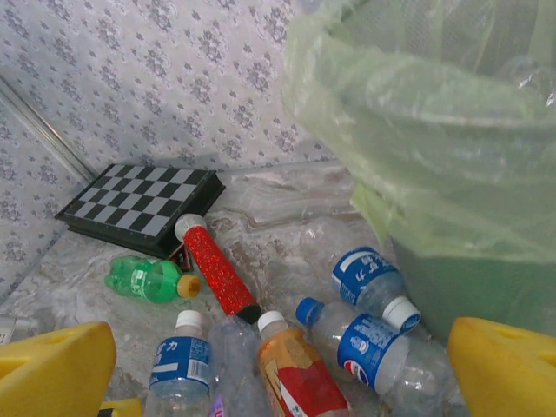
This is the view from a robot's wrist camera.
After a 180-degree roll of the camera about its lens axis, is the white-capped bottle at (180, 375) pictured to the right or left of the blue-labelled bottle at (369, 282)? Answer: Right.
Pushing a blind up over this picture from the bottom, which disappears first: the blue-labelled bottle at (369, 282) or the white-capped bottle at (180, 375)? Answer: The white-capped bottle.
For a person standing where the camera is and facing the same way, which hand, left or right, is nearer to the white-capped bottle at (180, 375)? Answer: Left.
